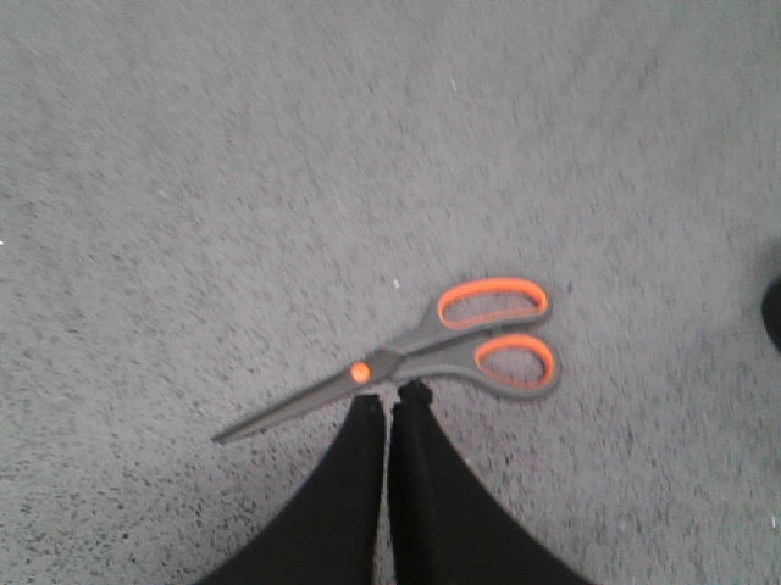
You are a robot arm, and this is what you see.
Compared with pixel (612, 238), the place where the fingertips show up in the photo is lower.
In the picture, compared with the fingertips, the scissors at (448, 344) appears higher.
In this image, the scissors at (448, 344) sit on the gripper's right.
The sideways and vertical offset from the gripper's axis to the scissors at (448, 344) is 3.6 centimetres to the right and 8.9 centimetres down.
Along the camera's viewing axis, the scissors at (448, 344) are 34.4 centimetres out.
